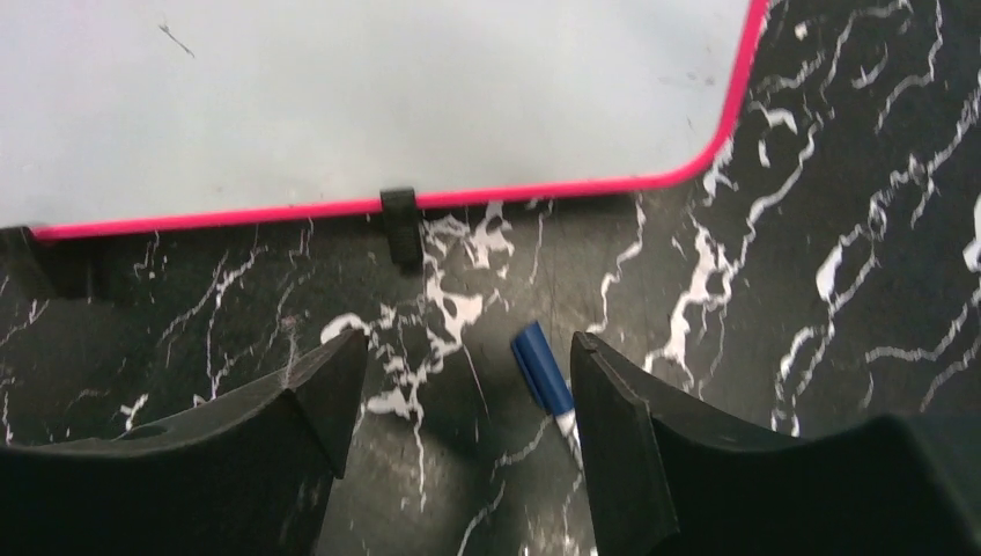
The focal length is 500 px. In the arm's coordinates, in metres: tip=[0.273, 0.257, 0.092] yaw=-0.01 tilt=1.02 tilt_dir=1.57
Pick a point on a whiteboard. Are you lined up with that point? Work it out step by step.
Whiteboard: at (206, 109)
Going straight down, the gripper lands at: (474, 348)
Offset right in the picture ≈ -0.088 m
Offset up in the picture ≈ 0.079 m
Picture right, in the arm's axes = (cos(yaw), sin(yaw)) = (cos(-0.01), sin(-0.01)) = (1.000, -0.010)
Picture up, in the arm's axes = (-sin(yaw), cos(yaw)) = (0.010, 1.000)
Move = offset right × picture right + offset up × picture up = -0.088 × (1.000, -0.010) + 0.079 × (0.010, 1.000) = (-0.087, 0.080) m
Goal = tip + move = (0.273, 0.257) + (-0.087, 0.080) = (0.186, 0.337) m
Length of the move = √((-0.087)² + 0.080²) = 0.118 m
Lined up (within 0.02 m)? 0.118 ≥ 0.02, so no
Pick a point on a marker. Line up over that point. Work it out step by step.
Marker: at (529, 346)
Going straight down, the gripper lands at: (474, 348)
Offset right in the picture ≈ 0.024 m
Offset up in the picture ≈ 0.000 m
Picture right, in the arm's axes = (cos(yaw), sin(yaw)) = (cos(-0.01), sin(-0.01)) = (1.000, -0.010)
Picture up, in the arm's axes = (-sin(yaw), cos(yaw)) = (0.010, 1.000)
Move = offset right × picture right + offset up × picture up = 0.024 × (1.000, -0.010) + 0.000 × (0.010, 1.000) = (0.024, 0.000) m
Goal = tip + move = (0.273, 0.257) + (0.024, 0.000) = (0.297, 0.257) m
Length of the move = √(0.024² + 0.000²) = 0.024 m
Already lined up (within 0.02 m)? 0.024 ≥ 0.02, so no
